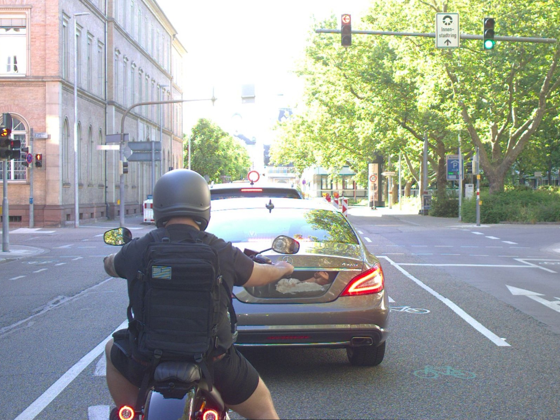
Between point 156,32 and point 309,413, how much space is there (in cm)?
6977

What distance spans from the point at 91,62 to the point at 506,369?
45.6m

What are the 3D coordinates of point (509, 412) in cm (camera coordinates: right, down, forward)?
(159, 140, 830)

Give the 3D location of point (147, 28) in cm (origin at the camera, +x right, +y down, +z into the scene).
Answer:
(-784, -1069, 7105)

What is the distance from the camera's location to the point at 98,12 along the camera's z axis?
181ft

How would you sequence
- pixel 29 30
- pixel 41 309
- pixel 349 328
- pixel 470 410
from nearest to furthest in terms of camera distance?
1. pixel 470 410
2. pixel 349 328
3. pixel 41 309
4. pixel 29 30

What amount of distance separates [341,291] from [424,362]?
1.77 meters

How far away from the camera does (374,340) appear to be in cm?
923

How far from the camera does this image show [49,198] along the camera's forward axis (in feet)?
159

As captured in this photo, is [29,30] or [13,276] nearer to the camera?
[13,276]

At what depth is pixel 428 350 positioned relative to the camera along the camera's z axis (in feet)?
37.4

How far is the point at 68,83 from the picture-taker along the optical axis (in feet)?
159

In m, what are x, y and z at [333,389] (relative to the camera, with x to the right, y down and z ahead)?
(0.41, 1.38, 9.25)

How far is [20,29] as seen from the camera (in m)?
49.0

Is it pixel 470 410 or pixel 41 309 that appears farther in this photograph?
pixel 41 309

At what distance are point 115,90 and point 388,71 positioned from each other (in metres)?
17.3

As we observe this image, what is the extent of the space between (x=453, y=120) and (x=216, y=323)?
64.7 meters

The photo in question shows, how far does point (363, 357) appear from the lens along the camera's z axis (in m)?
10.2

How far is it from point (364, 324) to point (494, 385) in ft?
3.92

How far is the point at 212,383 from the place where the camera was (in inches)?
198

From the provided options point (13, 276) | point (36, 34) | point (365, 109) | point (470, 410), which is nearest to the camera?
point (470, 410)

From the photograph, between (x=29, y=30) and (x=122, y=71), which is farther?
(x=122, y=71)

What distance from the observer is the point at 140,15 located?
222 ft
